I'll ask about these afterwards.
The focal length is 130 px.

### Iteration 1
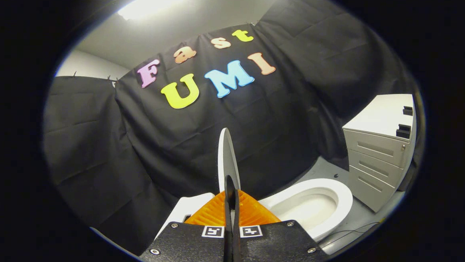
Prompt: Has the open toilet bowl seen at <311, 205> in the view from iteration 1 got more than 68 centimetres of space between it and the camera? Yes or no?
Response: No.


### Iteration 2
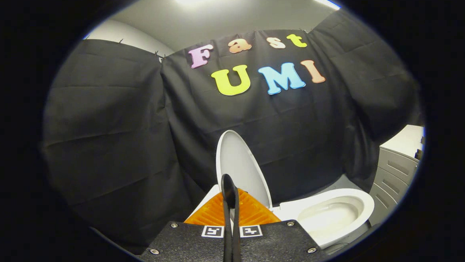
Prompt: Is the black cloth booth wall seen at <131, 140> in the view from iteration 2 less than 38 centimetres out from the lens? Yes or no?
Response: No.


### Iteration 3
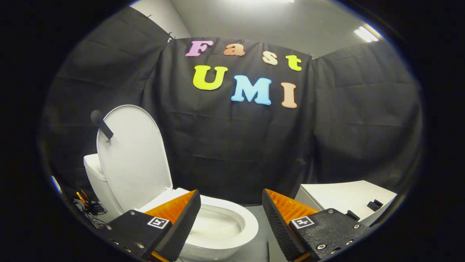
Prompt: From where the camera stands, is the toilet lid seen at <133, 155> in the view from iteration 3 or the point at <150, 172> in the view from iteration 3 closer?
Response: The toilet lid seen at <133, 155> in the view from iteration 3.

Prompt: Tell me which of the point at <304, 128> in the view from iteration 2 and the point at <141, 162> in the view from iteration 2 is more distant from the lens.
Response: The point at <304, 128> in the view from iteration 2.

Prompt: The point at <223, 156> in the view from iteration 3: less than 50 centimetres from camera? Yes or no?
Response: No.

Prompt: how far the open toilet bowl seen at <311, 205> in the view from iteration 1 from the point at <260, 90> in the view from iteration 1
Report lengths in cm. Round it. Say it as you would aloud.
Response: One hundred two centimetres.

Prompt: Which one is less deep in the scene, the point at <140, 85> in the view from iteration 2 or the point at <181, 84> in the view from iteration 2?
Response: The point at <140, 85> in the view from iteration 2.

